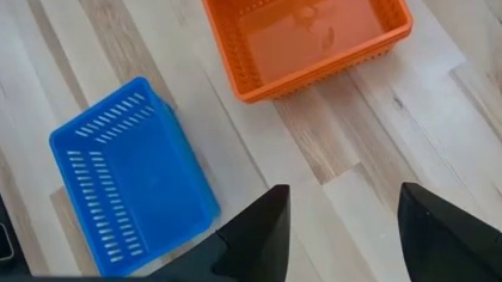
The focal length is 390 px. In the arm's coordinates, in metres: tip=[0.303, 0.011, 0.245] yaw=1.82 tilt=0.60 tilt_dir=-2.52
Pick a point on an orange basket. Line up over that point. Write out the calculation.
Orange basket: at (310, 6)
Where the gripper would land: (385, 207)
Error right in the picture ≈ -0.066 m
Error up in the picture ≈ 0.198 m
Picture right, in the arm's axes = (cos(yaw), sin(yaw)) = (cos(1.82), sin(1.82)) = (-0.247, 0.969)
Picture up, in the arm's axes = (-sin(yaw), cos(yaw)) = (-0.969, -0.247)
Move = error right × picture right + error up × picture up = -0.066 × (-0.247, 0.969) + 0.198 × (-0.969, -0.247) = (-0.176, -0.113) m
Goal = tip + move = (0.303, 0.011) + (-0.176, -0.113) = (0.127, -0.102) m
Length of the move = √((-0.176)² + (-0.113)²) = 0.209 m
Lined up already (within 0.02 m)? 0.209 ≥ 0.02, so no
